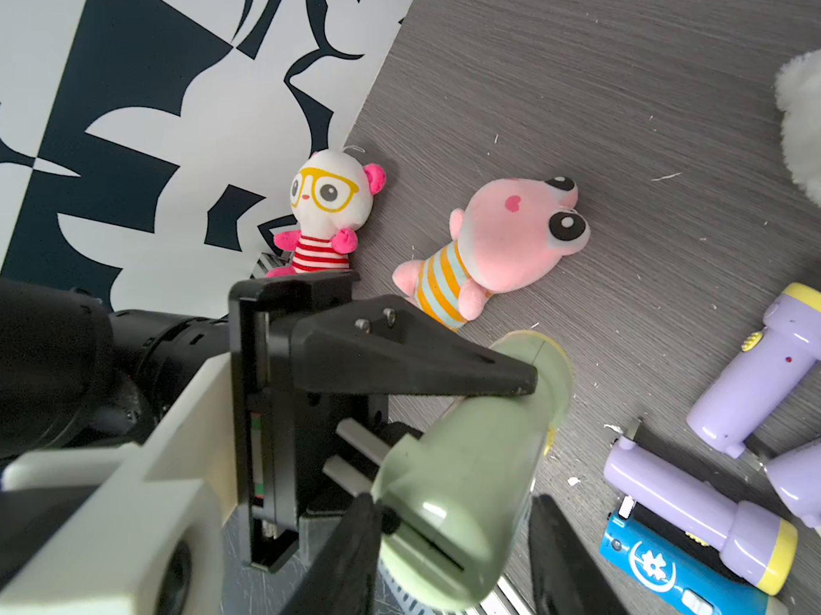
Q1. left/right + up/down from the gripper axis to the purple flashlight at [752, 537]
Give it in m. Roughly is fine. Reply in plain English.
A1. Getting the TCP in line with the purple flashlight at [752, 537] takes 0.19 m to the right and 0.16 m down.

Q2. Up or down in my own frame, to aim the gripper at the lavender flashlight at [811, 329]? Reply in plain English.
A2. In the end effector's frame, the vertical direction toward the lavender flashlight at [811, 329] is down.

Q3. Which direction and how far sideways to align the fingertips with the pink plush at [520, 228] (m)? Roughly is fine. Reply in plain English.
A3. Lining my fingers up with the pink plush at [520, 228] takes a sideways move of 0.05 m to the right.

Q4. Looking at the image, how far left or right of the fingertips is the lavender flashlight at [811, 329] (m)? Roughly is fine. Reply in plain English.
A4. The sideways correction needed to align the end effector with the lavender flashlight at [811, 329] is 0.22 m to the right.

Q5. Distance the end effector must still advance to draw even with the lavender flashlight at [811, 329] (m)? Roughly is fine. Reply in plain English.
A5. The approach-axis offset between the TCP and the lavender flashlight at [811, 329] is 0.15 m.

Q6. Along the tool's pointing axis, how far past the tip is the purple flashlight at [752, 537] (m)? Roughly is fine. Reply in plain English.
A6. The fingertips would draw even with the purple flashlight at [752, 537] after a forward move of 0.10 m.

